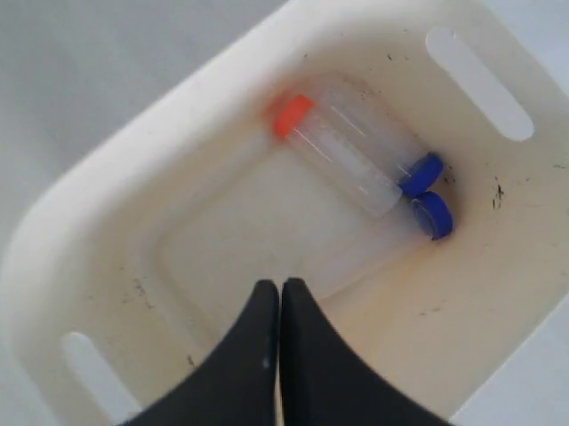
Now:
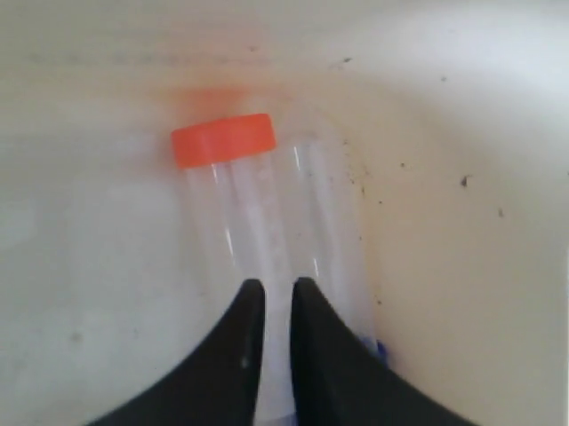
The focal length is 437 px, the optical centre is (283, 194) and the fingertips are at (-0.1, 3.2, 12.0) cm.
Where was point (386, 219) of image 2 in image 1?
[387, 96]
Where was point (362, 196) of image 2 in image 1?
[372, 95]
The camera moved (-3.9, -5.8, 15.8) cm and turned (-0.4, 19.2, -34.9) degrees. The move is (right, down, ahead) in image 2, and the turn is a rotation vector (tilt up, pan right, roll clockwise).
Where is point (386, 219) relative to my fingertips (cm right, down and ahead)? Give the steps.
In image 1: (387, 96)
Lens distortion: small
With the camera's turn undone = (387, 96) rotated by (0.4, -19.2, 34.9) degrees = (284, 129)
Parallax in x = 284 - 386 = -102 px
Pixels from centre = 284 - 283 = 1 px
Depth = (focal length · move right - pixels from centre · move ahead) / parallax = (437 · (-3.9) - 1 · 15.8) / (-102) = (-1704.3 - 15.8) / (-102) = -1720.1 / (-102) = 16.9 cm
Right of the camera = (x - centre x) · depth / focal length = (386 - 283) · 16.9 / 437 = 4.0 cm
Down from the camera = (y - centre y) · depth / focal length = (219 - 194) · 16.9 / 437 = 1.0 cm
From the fingertips = (right, down, depth) - fingertips = (4.0, 1.0, 16.9) - (-0.1, 3.2, 12.0) = (4.1, -2.2, 4.9) cm
Between the fingers? no
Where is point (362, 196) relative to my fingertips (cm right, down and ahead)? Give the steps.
In image 1: (372, 95)
Lens distortion: small
With the camera's turn undone = (372, 95) rotated by (0.4, -19.2, 34.9) degrees = (273, 119)
Parallax in x = 273 - 362 = -89 px
Pixels from centre = 273 - 283 = -10 px
Depth = (focal length · move right - pixels from centre · move ahead) / parallax = (437 · (-3.9) - (-10) · 15.8) / (-89) = (-1704.3 - (-158)) / (-89) = -1546.3 / (-89) = 17.4 cm
Right of the camera = (x - centre x) · depth / focal length = (362 - 283) · 17.4 / 437 = 3.1 cm
Down from the camera = (y - centre y) · depth / focal length = (196 - 194) · 17.4 / 437 = 0.1 cm
From the fingertips = (right, down, depth) - fingertips = (3.1, 0.1, 17.4) - (-0.1, 3.2, 12.0) = (3.2, -3.1, 5.4) cm
Between the fingers? no
